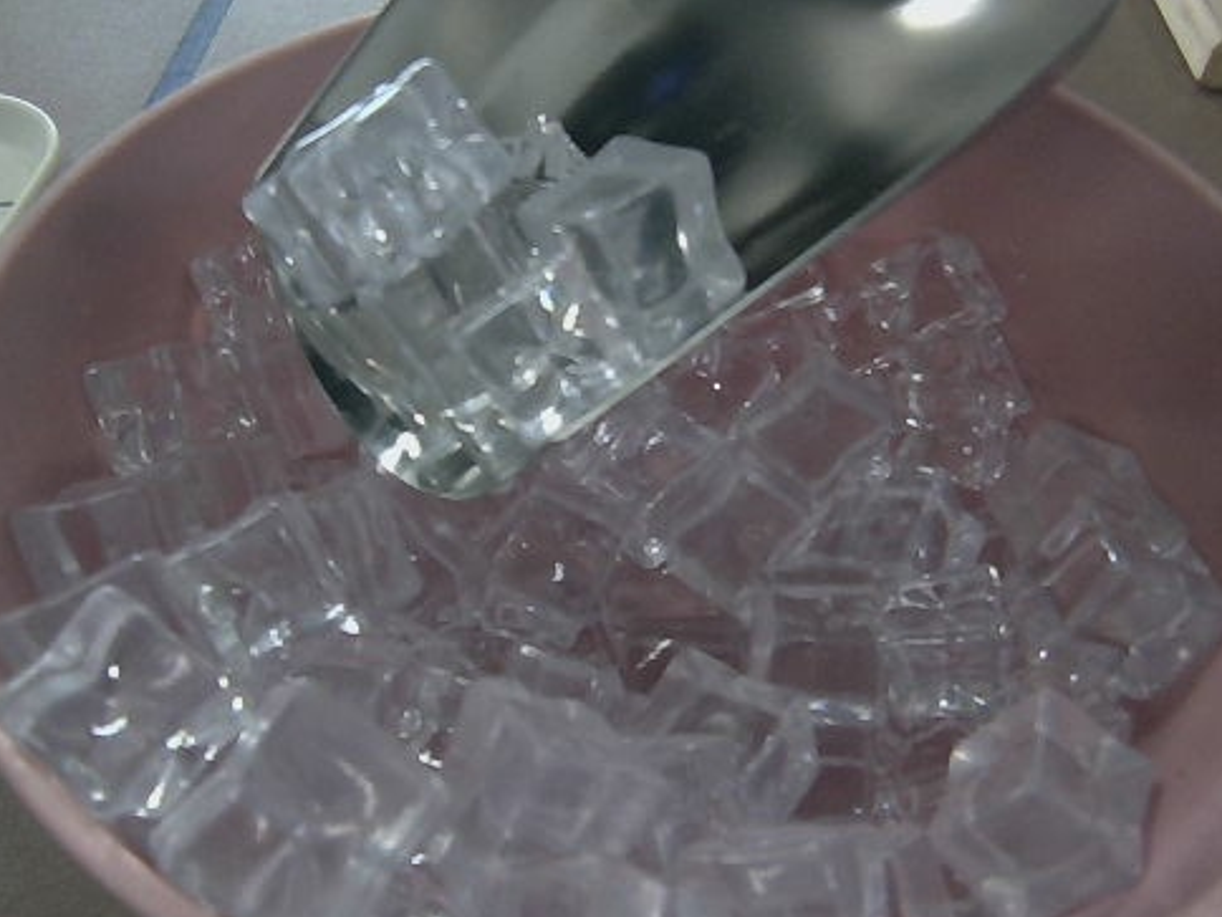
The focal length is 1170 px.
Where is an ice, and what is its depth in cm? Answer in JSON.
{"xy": [1044, 809], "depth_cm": 15.4}
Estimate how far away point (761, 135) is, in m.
0.195
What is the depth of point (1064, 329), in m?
0.221
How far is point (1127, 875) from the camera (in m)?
0.148
